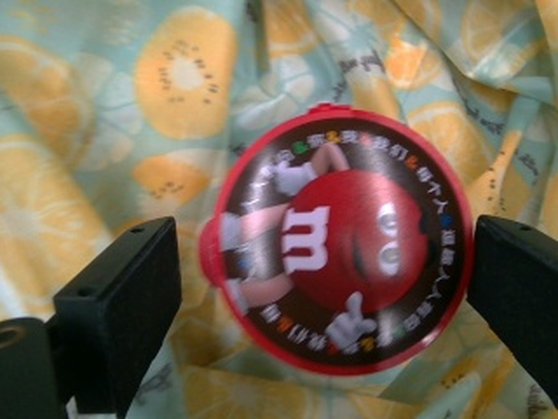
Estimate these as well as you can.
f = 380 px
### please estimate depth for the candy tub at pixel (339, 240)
About 8.7 centimetres.

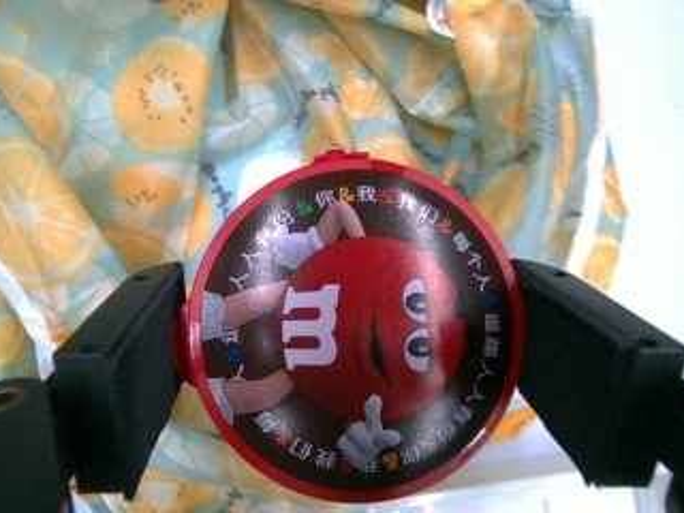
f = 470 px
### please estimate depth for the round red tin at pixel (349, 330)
About 8.6 centimetres.

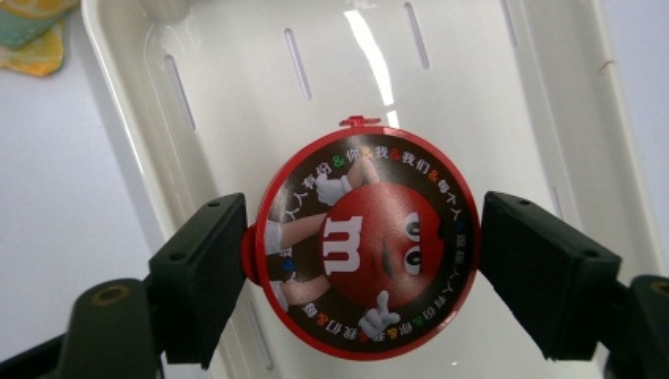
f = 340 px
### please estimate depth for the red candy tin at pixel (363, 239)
About 7.5 centimetres.

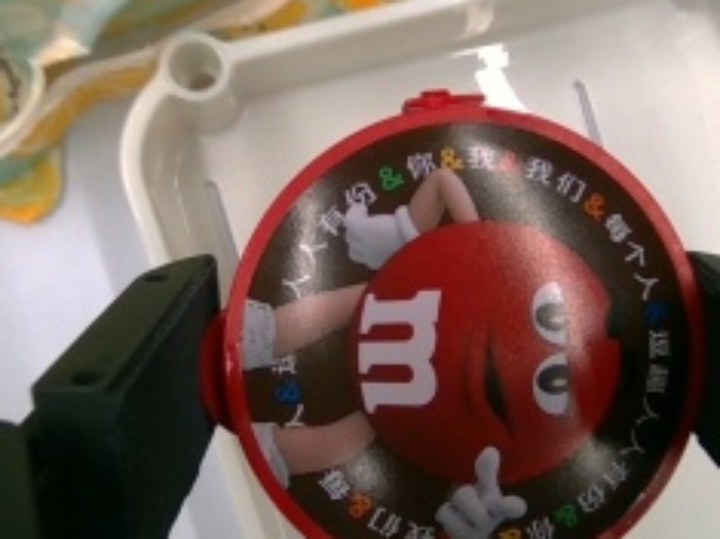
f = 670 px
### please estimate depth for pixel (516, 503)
About 8.7 centimetres.

